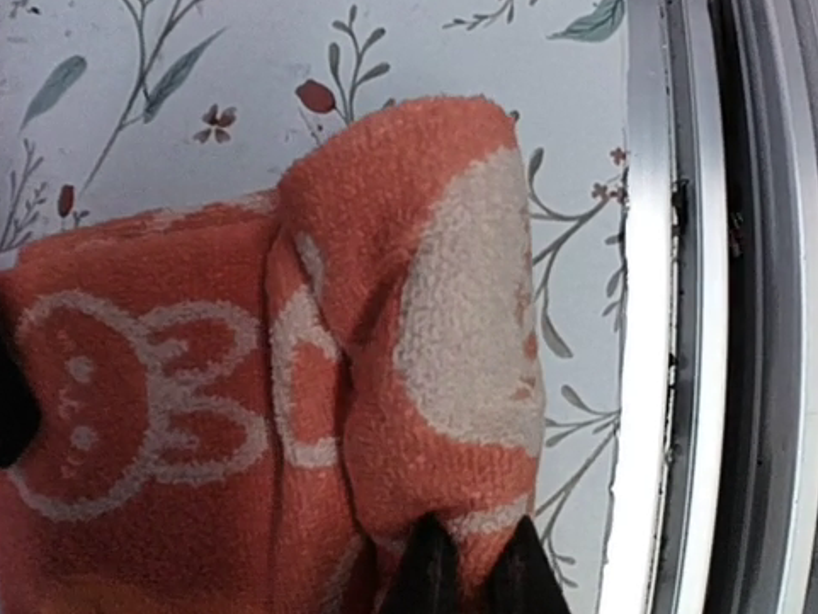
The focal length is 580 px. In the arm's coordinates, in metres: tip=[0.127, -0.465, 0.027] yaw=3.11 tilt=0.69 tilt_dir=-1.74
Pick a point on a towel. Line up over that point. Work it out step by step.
Towel: at (291, 371)
Where the gripper would land: (474, 538)
Offset right in the image ≈ -0.033 m
Offset up in the image ≈ 0.030 m
Image right, in the arm's axes = (cos(yaw), sin(yaw)) = (cos(3.11), sin(3.11)) = (-1.000, 0.032)
Image up, in the arm's axes = (-sin(yaw), cos(yaw)) = (-0.032, -1.000)
Move = offset right × image right + offset up × image up = -0.033 × (-1.000, 0.032) + 0.030 × (-0.032, -1.000) = (0.032, -0.031) m
New position = tip + move = (0.127, -0.465) + (0.032, -0.031) = (0.159, -0.496) m
Distance to move = √(0.032² + (-0.031)²) = 0.045 m
Lined up before the move (within 0.02 m)? 0.045 ≥ 0.02, so no
